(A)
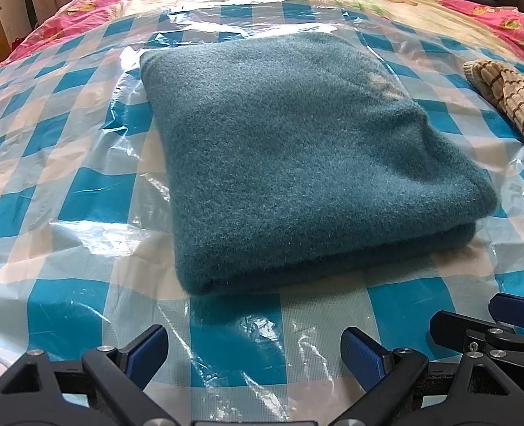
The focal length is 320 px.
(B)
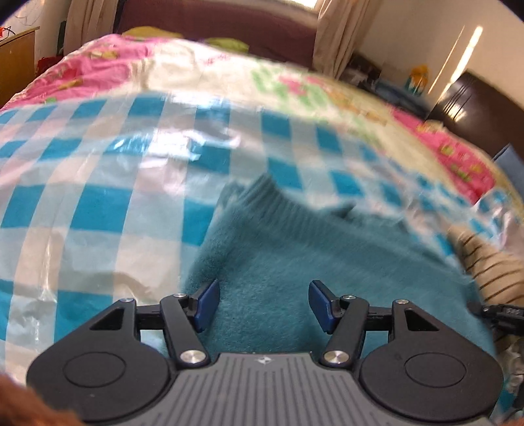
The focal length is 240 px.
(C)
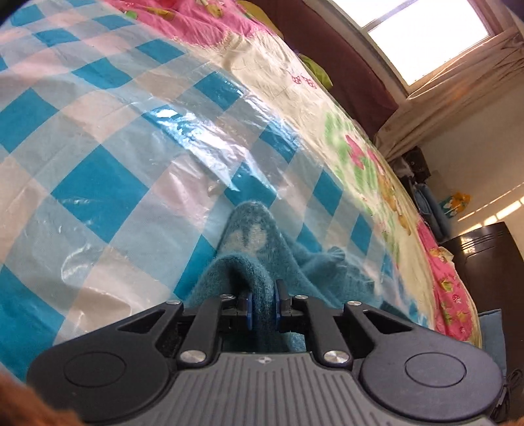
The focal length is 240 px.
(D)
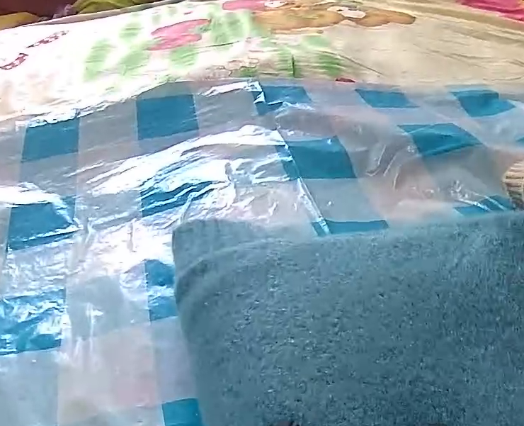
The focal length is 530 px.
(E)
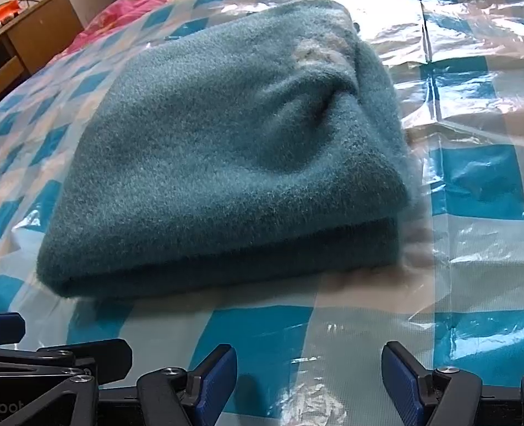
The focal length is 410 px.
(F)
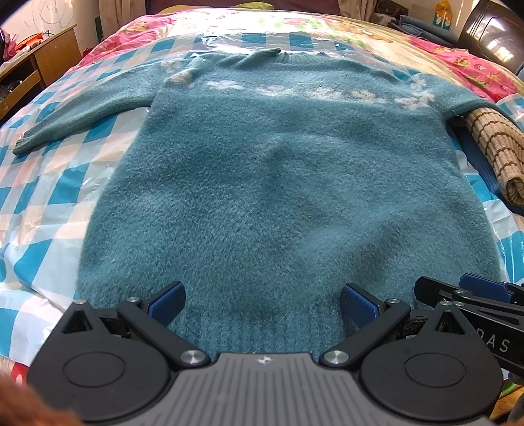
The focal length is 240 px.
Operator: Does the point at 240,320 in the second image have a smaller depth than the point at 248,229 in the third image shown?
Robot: Yes.
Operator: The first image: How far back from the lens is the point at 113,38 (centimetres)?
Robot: 46.8 cm.
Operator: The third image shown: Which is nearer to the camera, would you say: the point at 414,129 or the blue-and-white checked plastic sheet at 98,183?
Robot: The blue-and-white checked plastic sheet at 98,183.
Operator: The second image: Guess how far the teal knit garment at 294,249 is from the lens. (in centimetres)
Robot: 20.8 cm.
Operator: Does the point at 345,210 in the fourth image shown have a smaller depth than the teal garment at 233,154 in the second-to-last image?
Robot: No.
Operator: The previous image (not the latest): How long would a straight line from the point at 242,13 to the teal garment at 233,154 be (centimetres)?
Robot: 38.5 cm.
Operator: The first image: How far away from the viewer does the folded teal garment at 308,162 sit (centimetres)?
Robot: 18.4 cm.
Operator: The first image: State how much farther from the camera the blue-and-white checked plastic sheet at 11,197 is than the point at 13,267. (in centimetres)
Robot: 5.7 cm.
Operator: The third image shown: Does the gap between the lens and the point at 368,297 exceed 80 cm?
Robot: No.
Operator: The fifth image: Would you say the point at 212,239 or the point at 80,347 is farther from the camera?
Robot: The point at 212,239.
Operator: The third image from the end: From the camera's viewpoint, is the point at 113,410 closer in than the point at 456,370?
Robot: No.
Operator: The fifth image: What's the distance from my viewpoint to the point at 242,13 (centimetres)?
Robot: 51.3 cm.
